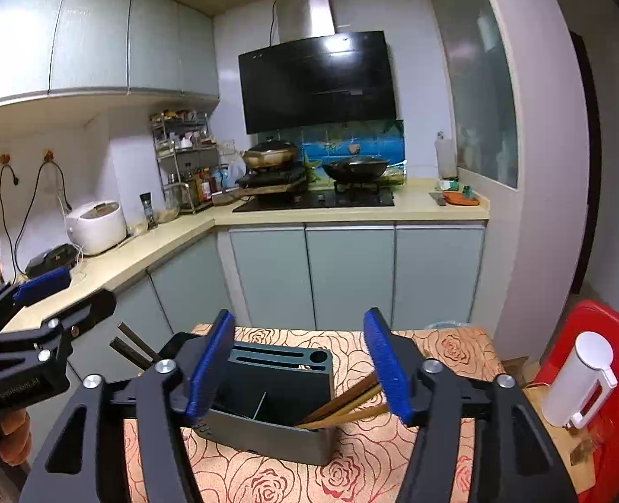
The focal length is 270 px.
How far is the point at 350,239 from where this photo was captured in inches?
41.93

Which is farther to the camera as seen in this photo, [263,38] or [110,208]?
[263,38]

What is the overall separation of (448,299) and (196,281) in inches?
43.76

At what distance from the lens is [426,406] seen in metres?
0.063

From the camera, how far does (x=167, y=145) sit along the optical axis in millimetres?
1209

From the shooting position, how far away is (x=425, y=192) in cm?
122.3

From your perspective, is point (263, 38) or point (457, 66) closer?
point (457, 66)

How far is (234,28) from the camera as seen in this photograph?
48.96 inches

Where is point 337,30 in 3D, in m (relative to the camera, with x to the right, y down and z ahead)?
(0.179, -1.280, 1.147)

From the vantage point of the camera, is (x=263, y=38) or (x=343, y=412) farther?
(x=263, y=38)

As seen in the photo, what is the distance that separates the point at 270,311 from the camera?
1.329 metres

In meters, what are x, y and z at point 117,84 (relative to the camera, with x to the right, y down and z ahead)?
(-0.807, -0.711, 0.736)

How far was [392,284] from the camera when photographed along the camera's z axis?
1.098 m

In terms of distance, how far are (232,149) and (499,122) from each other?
4.946 feet

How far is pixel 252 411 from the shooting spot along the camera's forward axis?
0.299 m

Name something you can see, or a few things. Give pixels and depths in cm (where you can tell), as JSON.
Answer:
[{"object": "dark utensil holder", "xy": [272, 424], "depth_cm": 23.5}, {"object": "rose-patterned tablecloth", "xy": [285, 489]}, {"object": "white kettle", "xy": [583, 381]}]

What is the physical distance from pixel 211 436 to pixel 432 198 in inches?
47.54

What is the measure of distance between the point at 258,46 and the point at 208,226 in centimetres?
118.2
